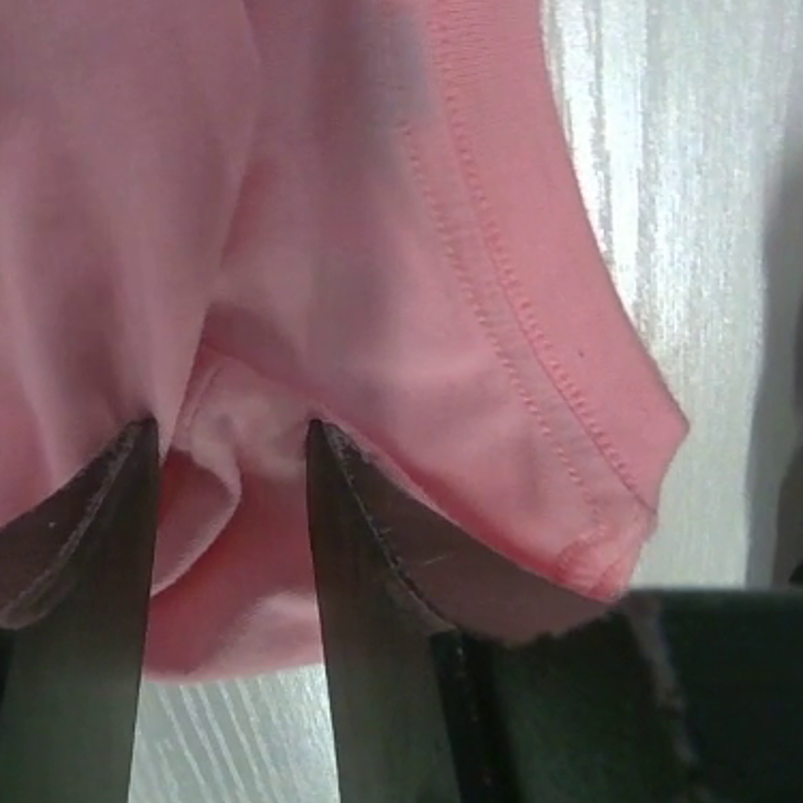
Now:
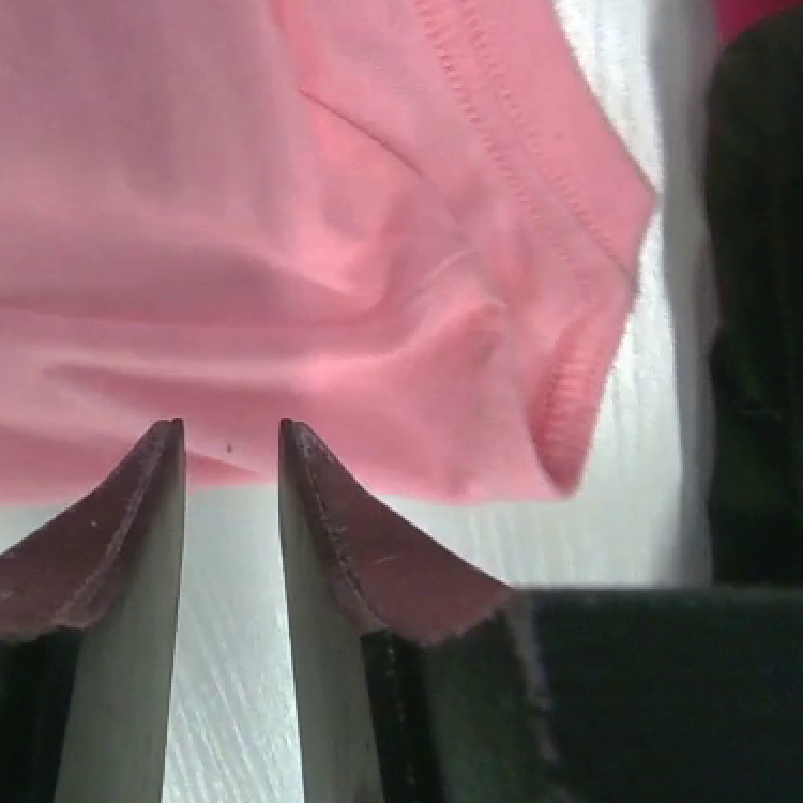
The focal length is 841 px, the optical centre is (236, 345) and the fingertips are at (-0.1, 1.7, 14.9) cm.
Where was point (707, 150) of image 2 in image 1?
out of view
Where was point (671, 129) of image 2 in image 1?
[776, 332]
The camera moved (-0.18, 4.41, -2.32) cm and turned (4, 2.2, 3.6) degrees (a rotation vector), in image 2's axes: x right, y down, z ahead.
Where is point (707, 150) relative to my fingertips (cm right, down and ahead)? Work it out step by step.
Match in image 1: out of view, so can't triangulate
Estimated depth ≈ 15.5 cm
Right of the camera = (x − centre x) × depth / focal length = (707 − 236) × 15.5 / 841 = 8.7 cm
Down from the camera = (y − centre y) × depth / focal length = (150 − 345) × 15.5 / 841 = -3.6 cm
From the fingertips = (right, down, depth) − fingertips = (8.7, -3.6, 15.5) − (-0.1, 1.7, 14.9) = (8.8, -5.3, 0.6) cm
Would closing now pinch that exact spot? no
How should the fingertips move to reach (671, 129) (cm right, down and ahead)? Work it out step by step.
Match in image 1: (776, 332)
Lens distortion: small
With the camera's turn undone = (776, 332) rotated by (-4, -2.2, -3.6) degrees = (731, 358)
Shift in y = 358 − 129 = 229 px
Pixels from centre = 358 − 345 = 13 px
Depth = (focal length × move down − pixels from centre × move ahead) / shift = (841 × 4.41 − 13 × (-2.32)) / 229 = (3708.81 − (-30.16)) / 229 = 3738.97 / 229 = 16.3 cm
Right of the camera = (x − centre x) × depth / focal length = (671 − 236) × 16.3 / 841 = 8.4 cm
Down from the camera = (y − centre y) × depth / focal length = (129 − 345) × 16.3 / 841 = -4.2 cm
From the fingertips = (right, down, depth) − fingertips = (8.4, -4.2, 16.3) − (-0.1, 1.7, 14.9) = (8.5, -5.9, 1.4) cm
Would closing now pinch that exact spot? no
